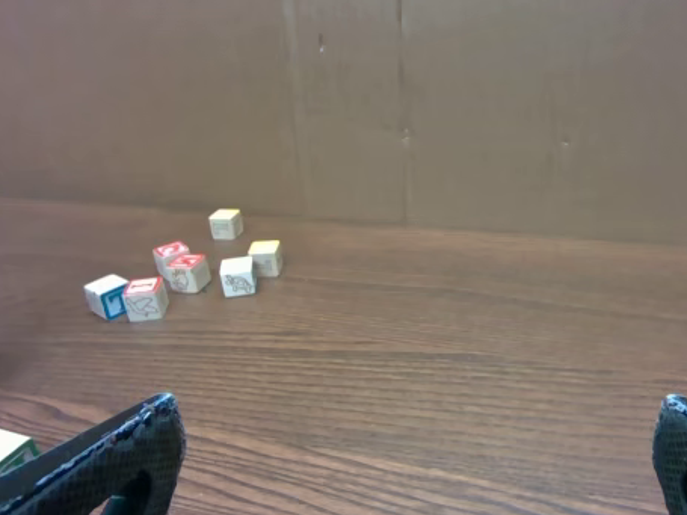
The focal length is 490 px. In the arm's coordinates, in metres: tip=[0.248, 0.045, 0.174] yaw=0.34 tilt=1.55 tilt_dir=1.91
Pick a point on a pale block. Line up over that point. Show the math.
Pale block: at (145, 295)
Where the gripper would land: below the picture
Gap right in the picture ~ -0.257 m
Gap up in the picture ~ 0.315 m
Picture right, in the arm's axes = (cos(yaw), sin(yaw)) = (cos(0.34), sin(0.34)) = (0.943, 0.333)
Picture up, in the arm's axes = (-sin(yaw), cos(yaw)) = (-0.333, 0.943)
Move = gap right * picture right + gap up * picture up = -0.257 * (0.943, 0.333) + 0.315 * (-0.333, 0.943) = (-0.347, 0.211) m
New position = tip + move = (0.248, 0.045) + (-0.347, 0.211) = (-0.099, 0.256) m
Length of the move = sqrt((-0.347)**2 + 0.211**2) = 0.406 m
Lined up before the move (within 0.02 m)? 0.406 >= 0.02, so no
